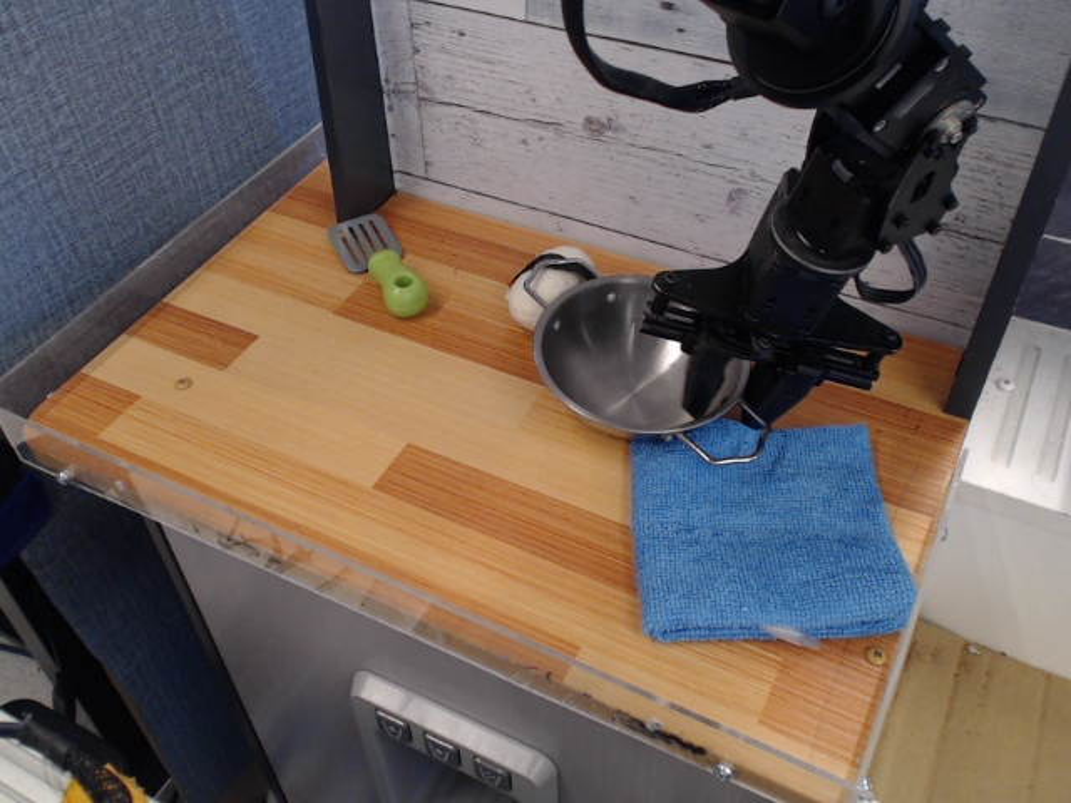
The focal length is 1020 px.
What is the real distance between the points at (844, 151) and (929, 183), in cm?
3.0
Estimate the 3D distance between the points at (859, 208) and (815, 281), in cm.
4.2
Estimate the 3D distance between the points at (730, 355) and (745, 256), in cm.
4.4
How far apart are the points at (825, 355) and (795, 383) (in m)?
0.017
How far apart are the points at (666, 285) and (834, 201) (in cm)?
7.8
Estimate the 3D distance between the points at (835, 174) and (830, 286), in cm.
4.9
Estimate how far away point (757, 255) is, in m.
0.411
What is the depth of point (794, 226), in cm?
37.4
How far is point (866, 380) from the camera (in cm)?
43.0
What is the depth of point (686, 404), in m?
0.447
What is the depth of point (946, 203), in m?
0.360
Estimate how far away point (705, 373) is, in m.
0.428
